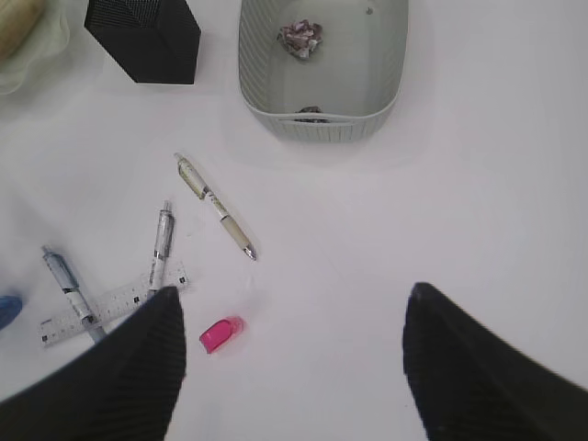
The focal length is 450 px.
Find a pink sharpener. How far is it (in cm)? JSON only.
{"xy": [230, 326], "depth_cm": 41.8}
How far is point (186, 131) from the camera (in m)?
0.510
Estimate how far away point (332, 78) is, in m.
0.504
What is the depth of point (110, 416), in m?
0.075
